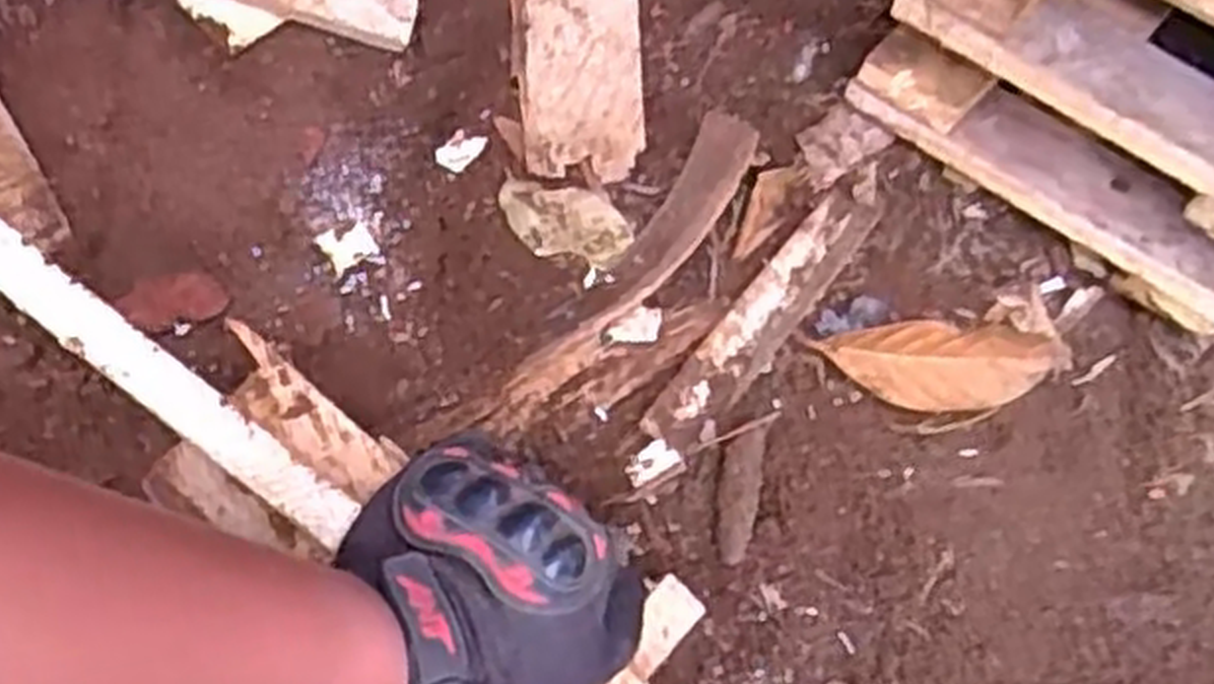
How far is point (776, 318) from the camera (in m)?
0.658
